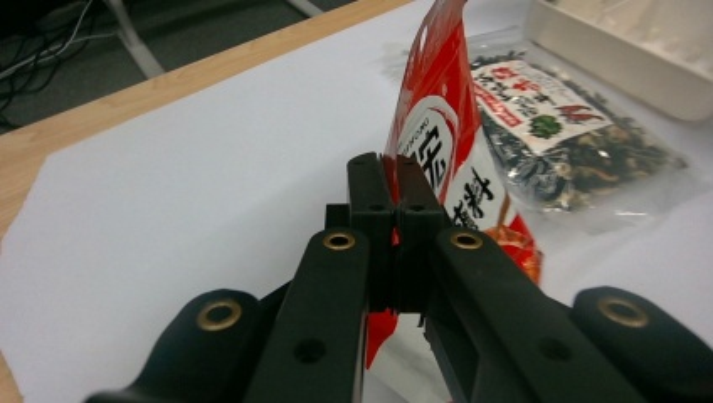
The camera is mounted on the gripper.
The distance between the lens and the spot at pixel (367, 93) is 37.1 centimetres.
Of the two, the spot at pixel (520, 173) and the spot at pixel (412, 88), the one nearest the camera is the spot at pixel (412, 88).
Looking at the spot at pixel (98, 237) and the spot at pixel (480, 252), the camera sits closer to the spot at pixel (480, 252).
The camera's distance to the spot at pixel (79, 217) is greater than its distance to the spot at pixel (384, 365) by 5.0 centimetres.
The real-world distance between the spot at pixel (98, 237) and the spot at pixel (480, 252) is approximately 28.2 centimetres.
